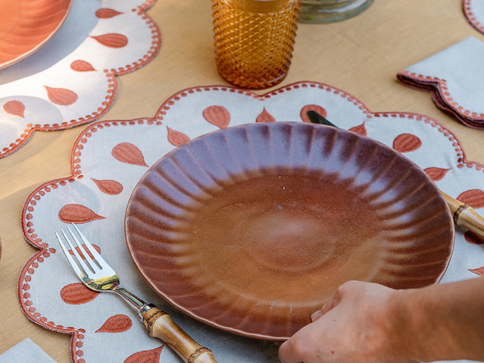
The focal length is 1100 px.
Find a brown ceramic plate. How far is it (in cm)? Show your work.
Pixel: (283, 224)
Endpoints: (125, 236), (449, 211)
Size in pixels = sqrt((449 - 125)**2 + (236 - 211)**2) = 325 px
True size ~ 25.4 cm
Depth = focal length * true size / size in pixels = 1100 * 25.4 / 325 = 86.0 cm
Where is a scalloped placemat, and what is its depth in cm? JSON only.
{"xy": [245, 358], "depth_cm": 79.6}
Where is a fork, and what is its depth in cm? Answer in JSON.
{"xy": [151, 318], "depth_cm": 79.5}
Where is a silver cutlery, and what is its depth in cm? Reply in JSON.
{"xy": [454, 206], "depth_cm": 89.4}
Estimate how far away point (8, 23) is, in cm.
99.9
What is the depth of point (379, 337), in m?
0.74
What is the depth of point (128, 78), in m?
1.02
